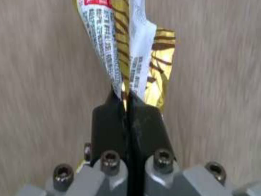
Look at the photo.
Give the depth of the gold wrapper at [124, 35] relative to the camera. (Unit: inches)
Maybe 5.0 in.
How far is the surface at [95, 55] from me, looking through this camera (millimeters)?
177 mm, roughly.
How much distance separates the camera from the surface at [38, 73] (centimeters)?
Looks like 16.4 cm.
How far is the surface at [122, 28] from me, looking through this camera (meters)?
It's roughly 0.128 m from the lens.
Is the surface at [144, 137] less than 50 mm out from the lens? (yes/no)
No.
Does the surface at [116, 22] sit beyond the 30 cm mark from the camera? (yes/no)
No.
